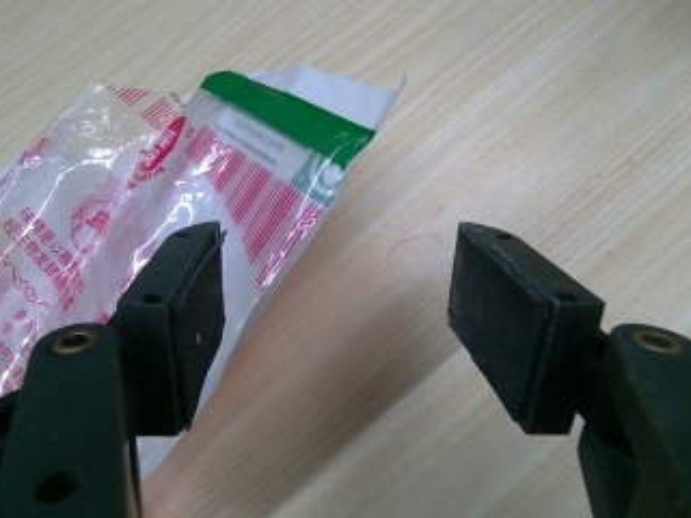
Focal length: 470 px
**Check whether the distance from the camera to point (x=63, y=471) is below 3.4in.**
Yep

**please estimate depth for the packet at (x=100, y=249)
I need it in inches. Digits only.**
5.5

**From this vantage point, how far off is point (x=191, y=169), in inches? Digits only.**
5.4

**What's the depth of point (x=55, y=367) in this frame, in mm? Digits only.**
59

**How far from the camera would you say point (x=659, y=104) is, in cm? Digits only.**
16.8

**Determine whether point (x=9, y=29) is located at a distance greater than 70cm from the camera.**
Nope

